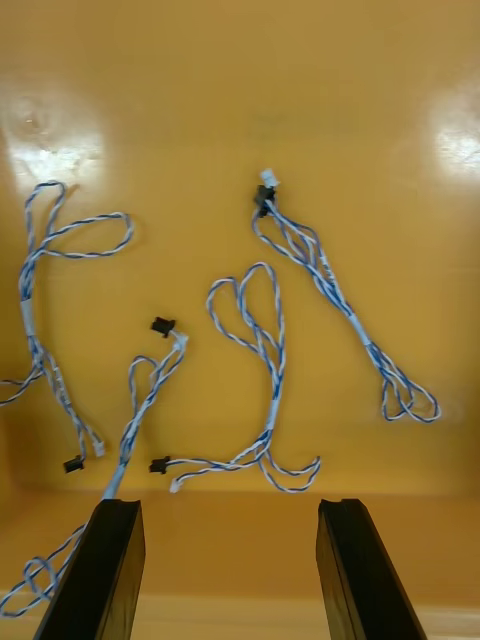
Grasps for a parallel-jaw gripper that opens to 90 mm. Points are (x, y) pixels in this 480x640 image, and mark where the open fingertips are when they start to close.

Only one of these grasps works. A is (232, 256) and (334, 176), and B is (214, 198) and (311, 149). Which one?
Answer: A

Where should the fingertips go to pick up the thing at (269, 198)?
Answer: [[240, 234], [313, 190]]

